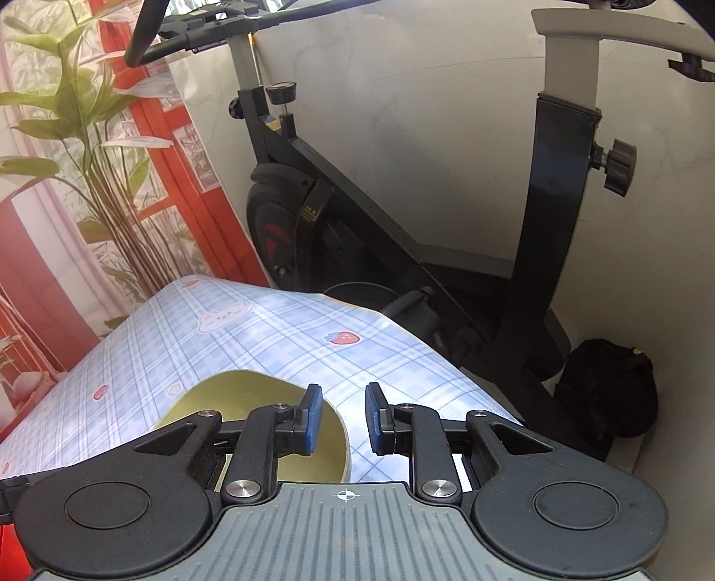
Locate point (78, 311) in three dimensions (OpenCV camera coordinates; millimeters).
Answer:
(-516, 0, 501)

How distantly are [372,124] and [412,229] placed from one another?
0.982 ft

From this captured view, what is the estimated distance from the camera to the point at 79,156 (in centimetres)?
41.4

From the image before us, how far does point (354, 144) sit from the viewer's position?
0.81m

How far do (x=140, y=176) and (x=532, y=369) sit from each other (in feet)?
2.49

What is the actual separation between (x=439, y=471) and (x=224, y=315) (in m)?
0.33

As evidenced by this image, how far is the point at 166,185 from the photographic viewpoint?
1.785 ft

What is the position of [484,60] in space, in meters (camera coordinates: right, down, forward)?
(0.261, -0.463, 0.444)

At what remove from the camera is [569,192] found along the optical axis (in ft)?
0.82

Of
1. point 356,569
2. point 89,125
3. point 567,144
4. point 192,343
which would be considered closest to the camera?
point 356,569

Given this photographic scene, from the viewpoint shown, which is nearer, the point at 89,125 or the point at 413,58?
the point at 89,125

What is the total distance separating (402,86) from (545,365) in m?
0.63

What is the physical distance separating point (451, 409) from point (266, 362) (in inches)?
5.95

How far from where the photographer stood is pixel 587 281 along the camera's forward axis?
0.53 metres

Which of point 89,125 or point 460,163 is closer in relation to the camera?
point 89,125

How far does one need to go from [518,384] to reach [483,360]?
0.07 meters

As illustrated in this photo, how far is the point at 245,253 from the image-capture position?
2.252 feet

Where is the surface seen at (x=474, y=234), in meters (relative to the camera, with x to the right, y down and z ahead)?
(0.307, -0.178, 0.720)

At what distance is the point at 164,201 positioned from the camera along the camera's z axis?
0.55 meters

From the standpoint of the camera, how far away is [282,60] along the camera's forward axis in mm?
775

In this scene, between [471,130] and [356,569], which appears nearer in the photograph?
[356,569]

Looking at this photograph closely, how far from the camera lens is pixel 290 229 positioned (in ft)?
2.41

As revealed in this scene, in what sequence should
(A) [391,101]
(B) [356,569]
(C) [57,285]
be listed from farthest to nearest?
(A) [391,101], (C) [57,285], (B) [356,569]
